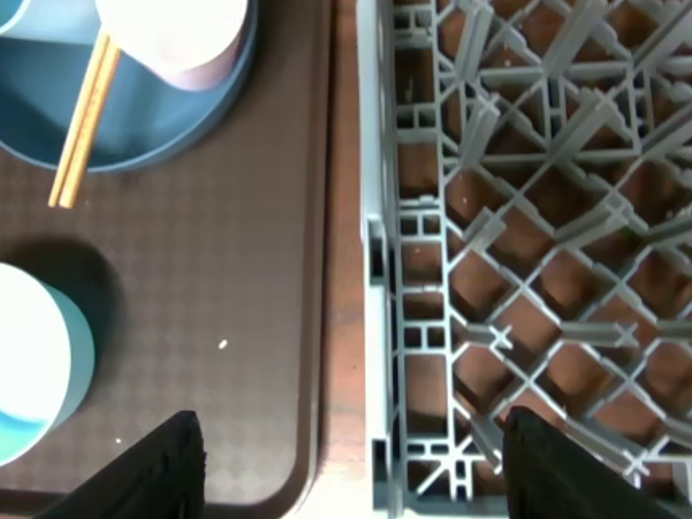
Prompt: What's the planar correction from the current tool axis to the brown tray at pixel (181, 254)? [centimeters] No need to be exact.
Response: The sideways and vertical offset from the gripper's axis to the brown tray at pixel (181, 254) is 11 cm left and 7 cm down.

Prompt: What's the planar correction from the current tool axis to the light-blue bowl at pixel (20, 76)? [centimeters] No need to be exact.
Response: The gripper should go 22 cm left and 4 cm up.

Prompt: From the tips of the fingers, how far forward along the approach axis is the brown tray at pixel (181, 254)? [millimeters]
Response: Approximately 243 mm.

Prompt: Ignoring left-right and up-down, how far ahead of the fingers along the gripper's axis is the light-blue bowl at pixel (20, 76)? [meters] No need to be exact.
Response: Something like 0.31 m.

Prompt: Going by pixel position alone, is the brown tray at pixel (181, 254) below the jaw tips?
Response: No.

